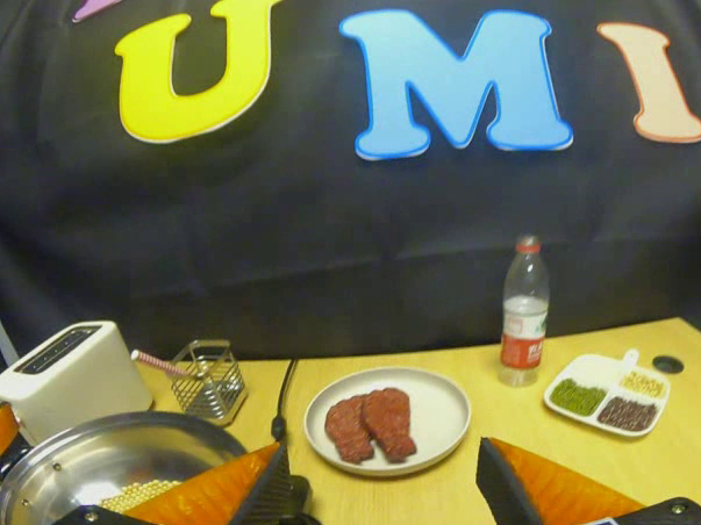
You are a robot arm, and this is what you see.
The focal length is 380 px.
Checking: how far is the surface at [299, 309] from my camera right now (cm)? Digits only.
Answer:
61.6
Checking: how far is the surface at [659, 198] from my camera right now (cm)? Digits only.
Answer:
48.4
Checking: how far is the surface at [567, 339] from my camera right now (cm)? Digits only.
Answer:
56.0
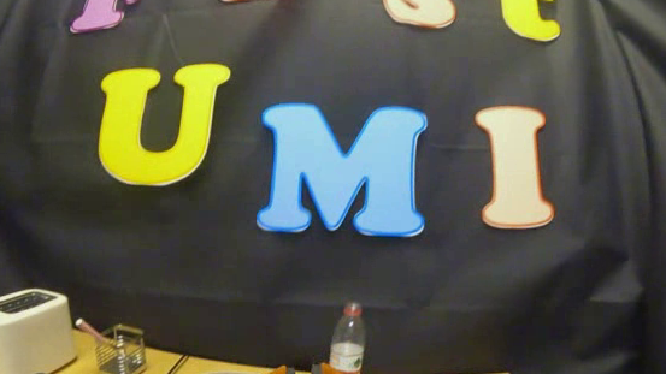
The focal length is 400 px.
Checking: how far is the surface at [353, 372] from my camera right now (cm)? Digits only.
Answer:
63.9
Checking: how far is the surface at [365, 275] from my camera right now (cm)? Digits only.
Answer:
79.1
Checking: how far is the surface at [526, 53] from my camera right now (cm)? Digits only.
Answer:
83.1
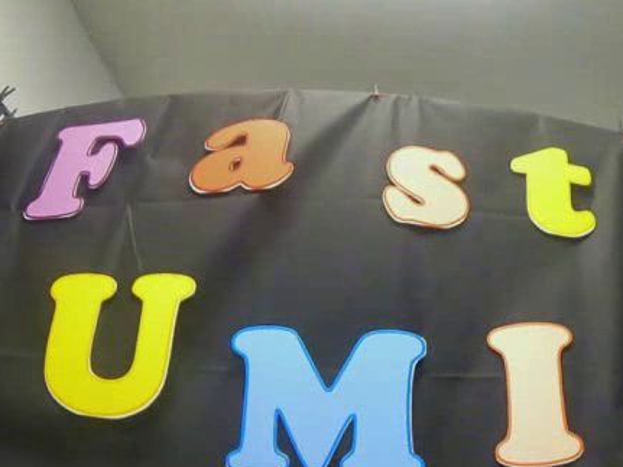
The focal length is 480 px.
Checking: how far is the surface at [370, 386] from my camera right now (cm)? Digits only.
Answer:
76.3
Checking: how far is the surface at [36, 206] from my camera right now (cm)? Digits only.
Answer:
106.4
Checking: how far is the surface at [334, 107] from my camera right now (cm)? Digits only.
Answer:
115.6
